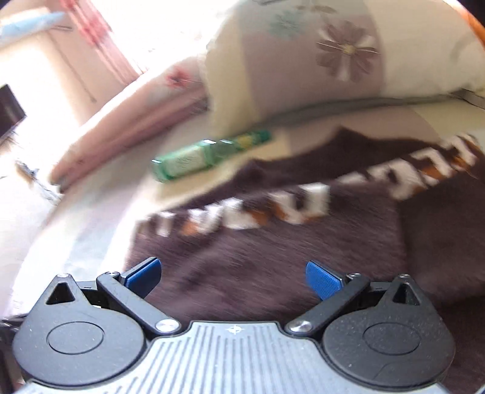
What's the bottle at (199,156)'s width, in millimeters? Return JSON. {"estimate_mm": 51}
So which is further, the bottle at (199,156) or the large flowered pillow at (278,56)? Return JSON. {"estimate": "bottle"}
